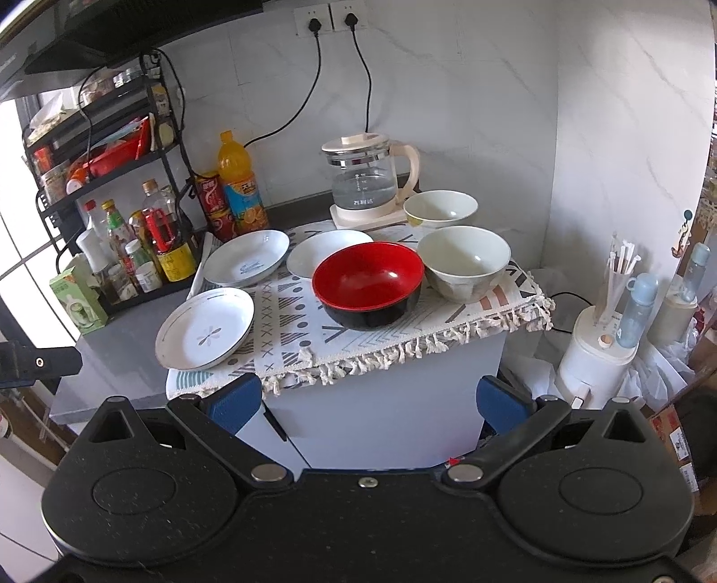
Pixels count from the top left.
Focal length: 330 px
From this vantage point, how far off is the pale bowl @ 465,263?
56.8 cm.
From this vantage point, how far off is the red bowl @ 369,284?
54.3 cm.
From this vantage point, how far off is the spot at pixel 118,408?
6.8 cm.
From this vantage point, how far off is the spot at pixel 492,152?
91.2 cm.
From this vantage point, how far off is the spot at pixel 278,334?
52.0 cm.
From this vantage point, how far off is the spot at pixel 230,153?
65.9 cm.
